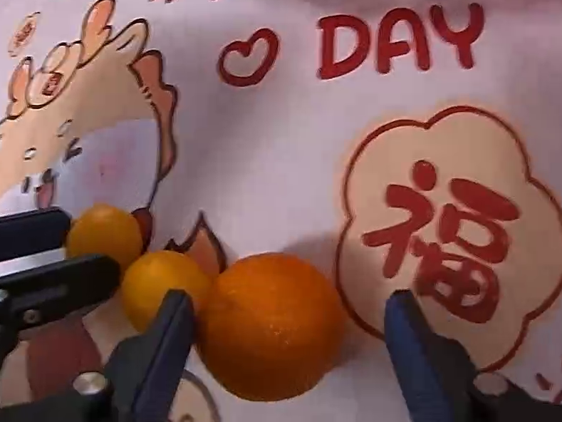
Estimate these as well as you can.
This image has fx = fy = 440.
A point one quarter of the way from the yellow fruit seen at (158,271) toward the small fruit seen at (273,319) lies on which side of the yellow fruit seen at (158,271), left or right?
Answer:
right
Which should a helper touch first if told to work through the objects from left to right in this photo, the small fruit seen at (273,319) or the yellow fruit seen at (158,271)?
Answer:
the yellow fruit
